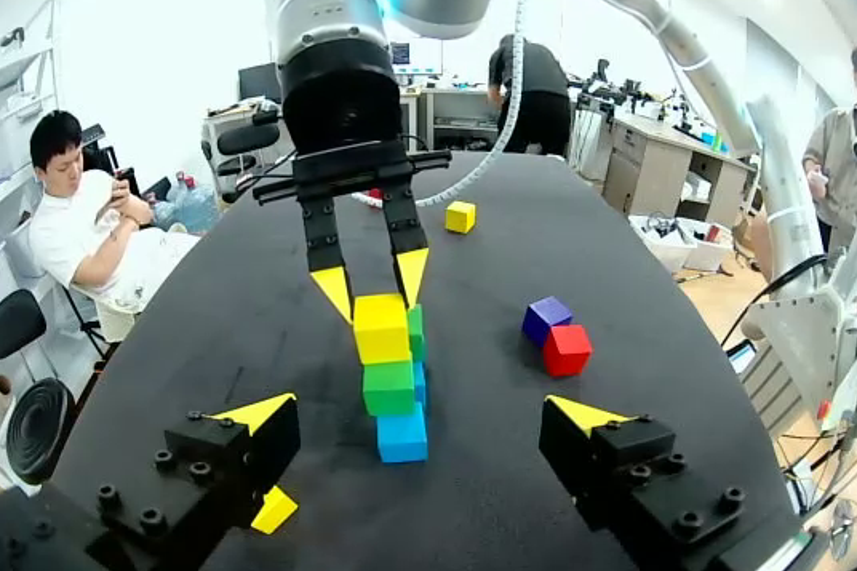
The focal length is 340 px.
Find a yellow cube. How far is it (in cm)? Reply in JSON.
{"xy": [379, 330], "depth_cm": 18.6}
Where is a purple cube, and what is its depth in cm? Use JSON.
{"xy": [547, 314], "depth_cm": 27.4}
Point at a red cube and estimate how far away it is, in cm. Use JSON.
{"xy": [568, 346], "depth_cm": 24.5}
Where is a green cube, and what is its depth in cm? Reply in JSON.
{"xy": [390, 394], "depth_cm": 18.7}
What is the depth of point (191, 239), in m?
0.974
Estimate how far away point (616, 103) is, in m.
1.698
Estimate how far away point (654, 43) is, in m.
2.030
